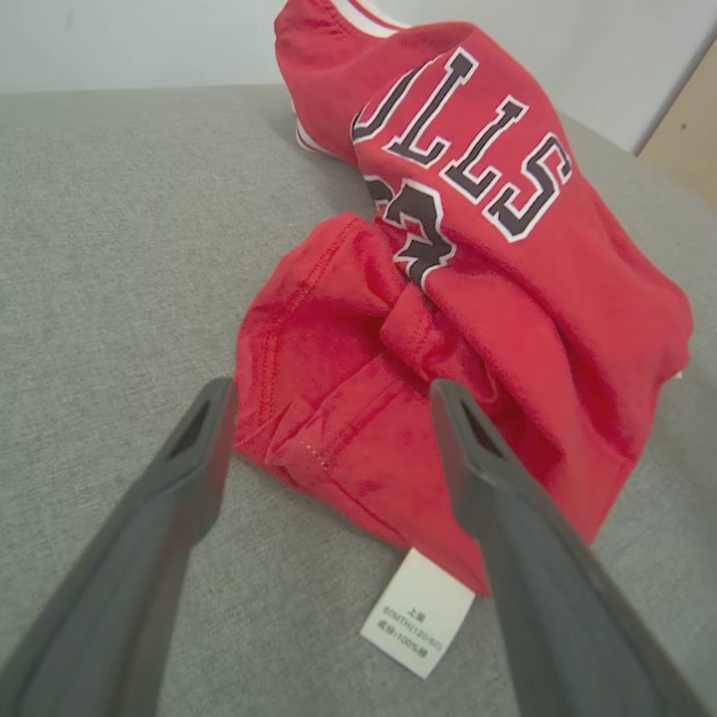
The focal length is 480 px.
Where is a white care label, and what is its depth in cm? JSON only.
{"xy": [419, 613], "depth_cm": 15.6}
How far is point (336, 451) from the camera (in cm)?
16.5
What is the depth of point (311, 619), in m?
0.152
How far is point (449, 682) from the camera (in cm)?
15.2
